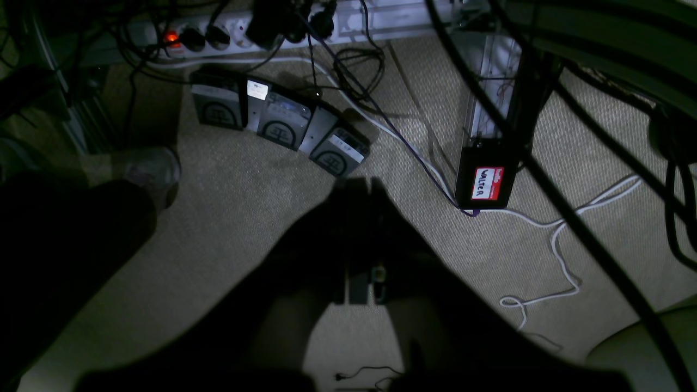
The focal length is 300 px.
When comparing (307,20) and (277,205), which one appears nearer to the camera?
(307,20)

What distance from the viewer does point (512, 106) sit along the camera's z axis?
420mm

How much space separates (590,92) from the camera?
46.4 cm

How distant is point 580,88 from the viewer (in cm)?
46.3

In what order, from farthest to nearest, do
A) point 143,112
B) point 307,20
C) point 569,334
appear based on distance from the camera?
point 569,334 > point 143,112 > point 307,20

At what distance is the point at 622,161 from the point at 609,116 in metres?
0.100

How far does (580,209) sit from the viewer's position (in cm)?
58.6

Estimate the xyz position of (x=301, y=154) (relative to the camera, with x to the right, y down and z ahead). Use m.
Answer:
(-0.101, -0.086, 0.570)

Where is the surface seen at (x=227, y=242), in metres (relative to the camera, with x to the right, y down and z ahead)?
(-0.317, 0.107, 0.740)

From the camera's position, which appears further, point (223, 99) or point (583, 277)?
point (583, 277)

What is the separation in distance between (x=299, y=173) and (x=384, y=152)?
175 millimetres

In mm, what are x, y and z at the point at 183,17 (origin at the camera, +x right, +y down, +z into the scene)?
(-247, -263, 424)

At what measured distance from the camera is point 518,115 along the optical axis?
0.424 metres

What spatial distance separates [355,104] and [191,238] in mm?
547

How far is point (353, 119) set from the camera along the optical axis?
20.59 inches

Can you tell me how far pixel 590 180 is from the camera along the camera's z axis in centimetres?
54.9

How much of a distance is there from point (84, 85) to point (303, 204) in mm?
452

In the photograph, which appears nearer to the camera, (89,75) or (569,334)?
(89,75)

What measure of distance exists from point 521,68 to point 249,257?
2.279 feet

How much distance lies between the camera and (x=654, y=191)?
54.6cm

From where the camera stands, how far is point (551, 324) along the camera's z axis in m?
0.803

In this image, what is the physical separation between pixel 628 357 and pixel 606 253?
0.335 m

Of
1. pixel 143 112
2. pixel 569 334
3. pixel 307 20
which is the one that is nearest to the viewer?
pixel 307 20
